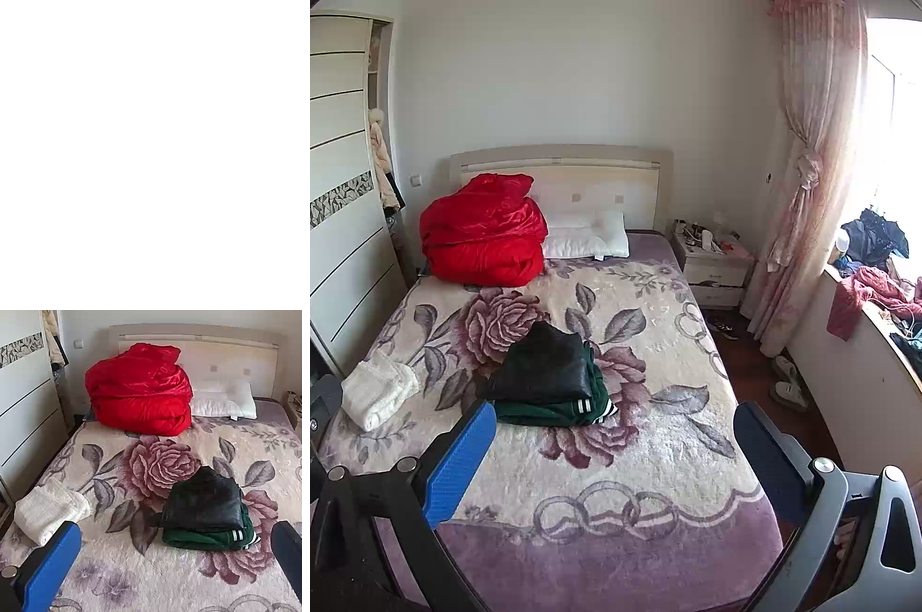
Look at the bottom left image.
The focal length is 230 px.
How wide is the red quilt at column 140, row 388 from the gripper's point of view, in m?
Approximately 0.644 m
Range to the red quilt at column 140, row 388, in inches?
Approximately 47.5 in
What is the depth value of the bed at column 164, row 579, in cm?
Approximately 69.3 cm
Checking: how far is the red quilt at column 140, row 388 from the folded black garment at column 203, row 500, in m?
Approximately 0.693 m
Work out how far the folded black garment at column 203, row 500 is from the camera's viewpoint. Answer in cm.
Approximately 82.8 cm
